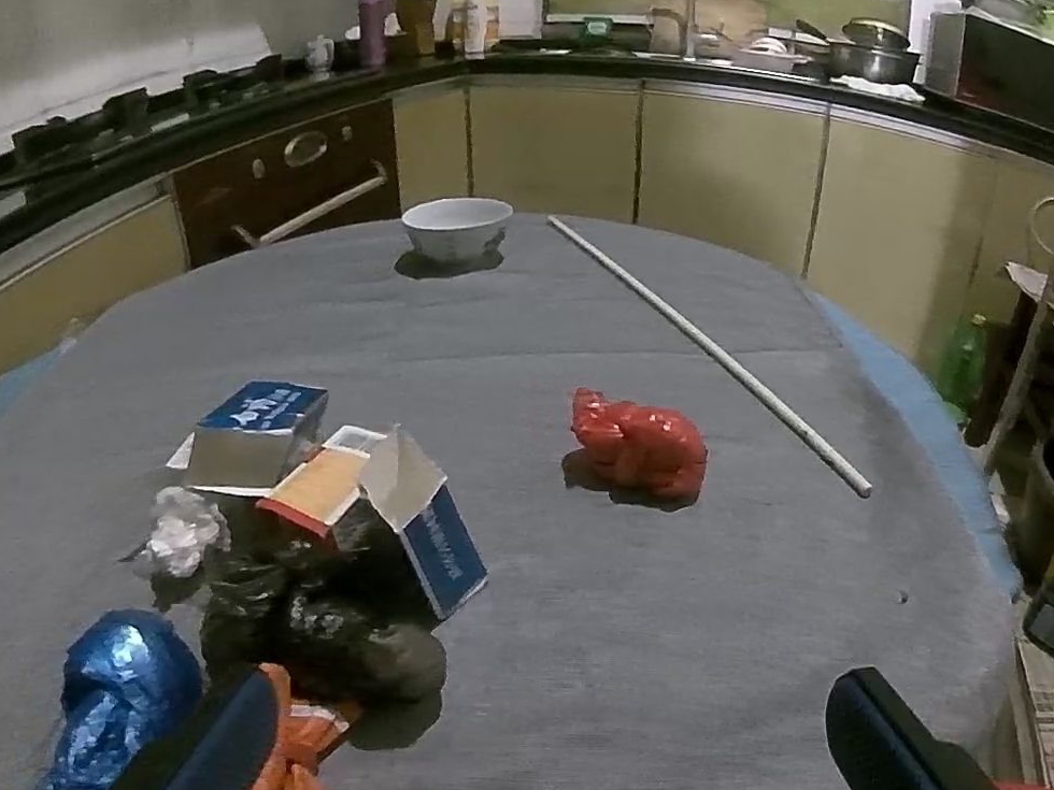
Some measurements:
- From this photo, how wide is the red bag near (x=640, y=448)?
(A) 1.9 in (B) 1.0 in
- (A)
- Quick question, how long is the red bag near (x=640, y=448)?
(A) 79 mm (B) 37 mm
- (A)
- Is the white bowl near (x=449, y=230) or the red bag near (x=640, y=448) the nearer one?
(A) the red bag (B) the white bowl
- (A)
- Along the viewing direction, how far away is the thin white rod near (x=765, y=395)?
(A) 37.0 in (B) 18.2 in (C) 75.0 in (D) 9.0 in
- (B)
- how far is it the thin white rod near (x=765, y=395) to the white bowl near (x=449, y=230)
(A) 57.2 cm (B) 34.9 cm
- (B)
